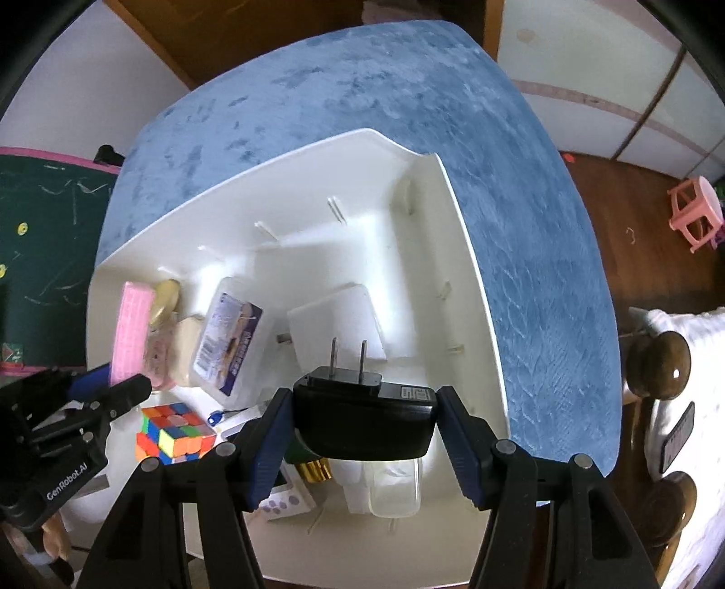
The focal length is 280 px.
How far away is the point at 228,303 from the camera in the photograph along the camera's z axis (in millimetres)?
183

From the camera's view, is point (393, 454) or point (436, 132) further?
point (436, 132)

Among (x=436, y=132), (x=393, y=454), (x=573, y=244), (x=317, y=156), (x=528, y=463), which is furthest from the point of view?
(x=436, y=132)

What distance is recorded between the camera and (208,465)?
63 mm

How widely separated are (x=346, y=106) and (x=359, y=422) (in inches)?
11.53

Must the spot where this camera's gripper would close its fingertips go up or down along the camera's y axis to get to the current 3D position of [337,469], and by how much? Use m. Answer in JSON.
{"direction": "down", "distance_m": 0.047}

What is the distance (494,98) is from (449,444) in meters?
0.315

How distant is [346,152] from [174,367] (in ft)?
0.708

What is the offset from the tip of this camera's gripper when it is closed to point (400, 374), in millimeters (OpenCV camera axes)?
(21, 0, 58)

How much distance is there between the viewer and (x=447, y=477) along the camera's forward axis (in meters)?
0.171

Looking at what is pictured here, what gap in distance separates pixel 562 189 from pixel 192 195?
379mm

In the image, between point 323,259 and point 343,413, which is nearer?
point 343,413

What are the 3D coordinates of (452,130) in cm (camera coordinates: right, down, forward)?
(7.8, -17.4, 20.4)

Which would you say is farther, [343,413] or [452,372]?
[452,372]

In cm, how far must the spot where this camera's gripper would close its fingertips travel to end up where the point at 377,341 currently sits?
4.3

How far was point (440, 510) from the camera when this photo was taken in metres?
0.156

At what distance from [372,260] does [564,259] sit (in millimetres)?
151

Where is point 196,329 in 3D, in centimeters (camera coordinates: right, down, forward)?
(-14.0, 0.7, 20.1)

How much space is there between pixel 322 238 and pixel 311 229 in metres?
0.012

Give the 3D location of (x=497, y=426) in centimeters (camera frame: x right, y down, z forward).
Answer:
(5.6, 4.5, 10.5)

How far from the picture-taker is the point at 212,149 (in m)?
0.260

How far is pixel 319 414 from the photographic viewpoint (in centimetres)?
10.8

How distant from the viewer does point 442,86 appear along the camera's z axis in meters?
0.214

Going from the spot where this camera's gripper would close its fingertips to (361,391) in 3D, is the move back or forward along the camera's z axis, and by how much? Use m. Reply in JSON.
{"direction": "back", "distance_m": 0.020}

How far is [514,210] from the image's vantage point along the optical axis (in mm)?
185

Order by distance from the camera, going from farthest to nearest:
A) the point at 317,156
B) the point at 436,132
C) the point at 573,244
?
the point at 436,132 > the point at 573,244 > the point at 317,156

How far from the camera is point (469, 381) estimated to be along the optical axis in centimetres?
14.9
